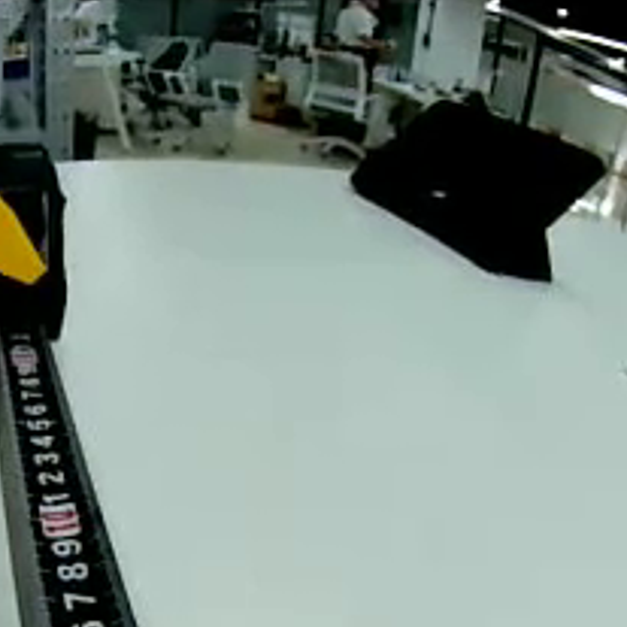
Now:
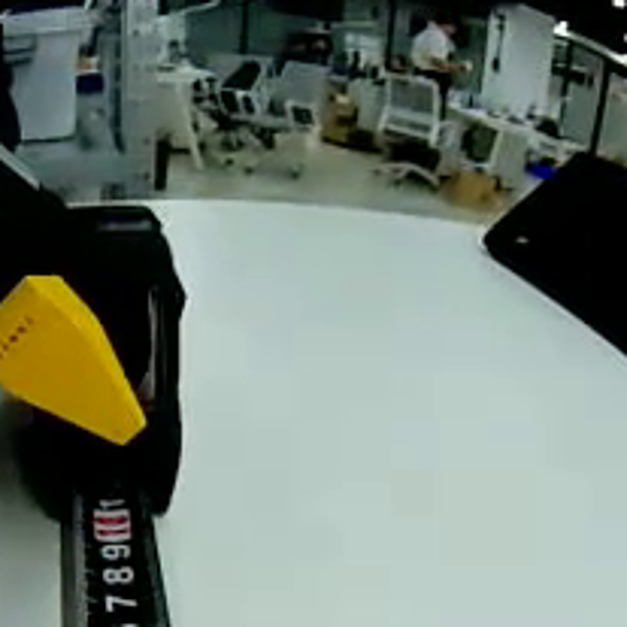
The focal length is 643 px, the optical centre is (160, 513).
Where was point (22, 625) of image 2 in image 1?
out of view
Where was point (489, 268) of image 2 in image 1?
[354, 202]
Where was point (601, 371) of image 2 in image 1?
[435, 267]
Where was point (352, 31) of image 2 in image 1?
[283, 11]
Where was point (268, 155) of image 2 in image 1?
[195, 133]
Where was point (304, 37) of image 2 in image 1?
[234, 18]
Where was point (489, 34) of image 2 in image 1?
[420, 11]
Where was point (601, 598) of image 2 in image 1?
[388, 393]
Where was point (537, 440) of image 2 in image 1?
[354, 305]
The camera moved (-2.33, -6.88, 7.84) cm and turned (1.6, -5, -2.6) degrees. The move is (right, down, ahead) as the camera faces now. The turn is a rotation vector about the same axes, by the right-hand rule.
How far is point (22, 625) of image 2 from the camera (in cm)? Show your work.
Match in image 1: out of view, so can't triangulate
Estimated depth ≈ 17.3 cm
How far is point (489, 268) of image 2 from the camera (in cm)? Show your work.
Match in image 1: (354, 202)
Lens distortion: too large to triangulate
Estimated depth ≈ 43.6 cm
